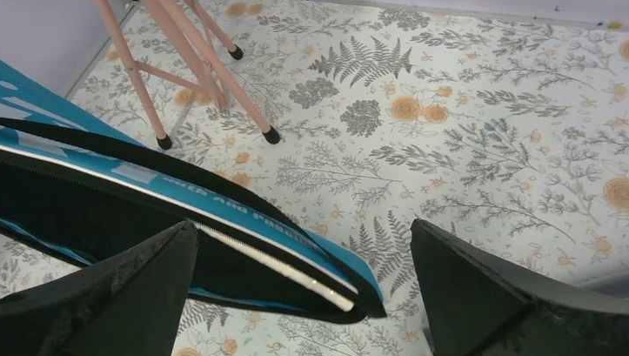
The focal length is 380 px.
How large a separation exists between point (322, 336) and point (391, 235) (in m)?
0.14

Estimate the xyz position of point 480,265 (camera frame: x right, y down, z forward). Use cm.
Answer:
(4.3, 2.2, 9.7)

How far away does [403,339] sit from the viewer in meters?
0.40

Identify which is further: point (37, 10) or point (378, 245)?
point (37, 10)

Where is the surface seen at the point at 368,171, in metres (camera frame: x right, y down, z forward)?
(0.069, -0.009, 0.489)

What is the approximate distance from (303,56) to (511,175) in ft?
1.16

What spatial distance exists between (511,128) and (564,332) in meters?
0.47

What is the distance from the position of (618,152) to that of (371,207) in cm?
28.3

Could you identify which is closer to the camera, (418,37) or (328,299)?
(328,299)

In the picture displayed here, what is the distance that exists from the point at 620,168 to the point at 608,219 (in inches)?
2.56

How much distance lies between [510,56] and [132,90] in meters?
0.61

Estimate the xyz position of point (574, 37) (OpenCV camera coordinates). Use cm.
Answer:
(34.6, -18.6, 50.7)

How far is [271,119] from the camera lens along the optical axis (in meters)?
0.56

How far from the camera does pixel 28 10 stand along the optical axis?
0.67 m

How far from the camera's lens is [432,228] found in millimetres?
131

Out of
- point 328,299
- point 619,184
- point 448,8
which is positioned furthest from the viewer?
point 448,8

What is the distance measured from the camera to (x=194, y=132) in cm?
58.5

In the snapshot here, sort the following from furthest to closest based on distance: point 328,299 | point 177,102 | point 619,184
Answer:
point 177,102
point 619,184
point 328,299

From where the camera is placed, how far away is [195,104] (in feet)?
2.00

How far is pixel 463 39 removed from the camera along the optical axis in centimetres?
54.7

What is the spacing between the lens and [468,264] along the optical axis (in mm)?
99

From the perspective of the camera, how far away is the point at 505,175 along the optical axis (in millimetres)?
447

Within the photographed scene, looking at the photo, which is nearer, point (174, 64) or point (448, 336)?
point (448, 336)
